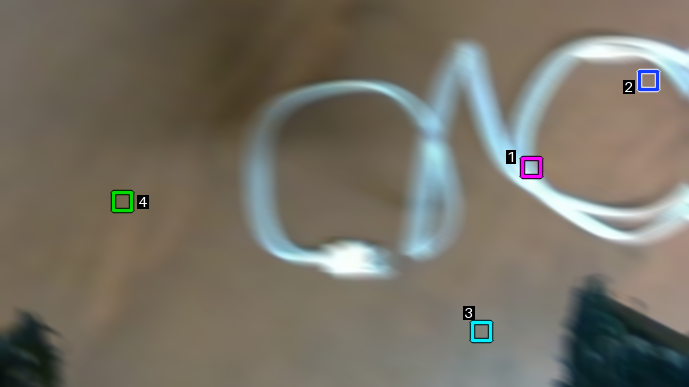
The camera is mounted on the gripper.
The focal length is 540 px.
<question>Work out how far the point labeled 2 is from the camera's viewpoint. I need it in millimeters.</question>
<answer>Approx. 275 millimeters.</answer>
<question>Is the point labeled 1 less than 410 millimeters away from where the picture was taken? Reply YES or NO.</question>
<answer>YES.</answer>
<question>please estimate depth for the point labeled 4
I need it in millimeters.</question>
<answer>Approx. 275 millimeters.</answer>
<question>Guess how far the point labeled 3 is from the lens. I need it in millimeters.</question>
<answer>Approx. 260 millimeters.</answer>
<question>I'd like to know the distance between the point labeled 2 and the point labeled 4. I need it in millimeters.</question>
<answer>Approx. 271 millimeters.</answer>
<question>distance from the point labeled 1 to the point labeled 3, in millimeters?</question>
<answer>Approx. 82 millimeters.</answer>
